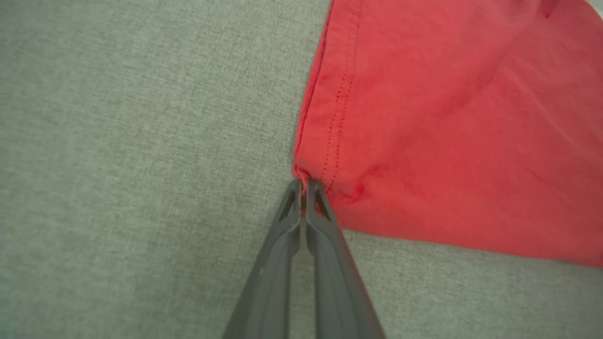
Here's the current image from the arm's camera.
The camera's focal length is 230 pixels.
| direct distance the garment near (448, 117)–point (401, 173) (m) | 0.046 |
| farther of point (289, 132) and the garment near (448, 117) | garment near (448, 117) |
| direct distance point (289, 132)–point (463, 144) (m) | 0.094 |
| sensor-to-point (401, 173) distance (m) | 0.109 |
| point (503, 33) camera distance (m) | 0.148 |
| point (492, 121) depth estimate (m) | 0.129 |
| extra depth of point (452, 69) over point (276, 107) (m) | 0.027 |
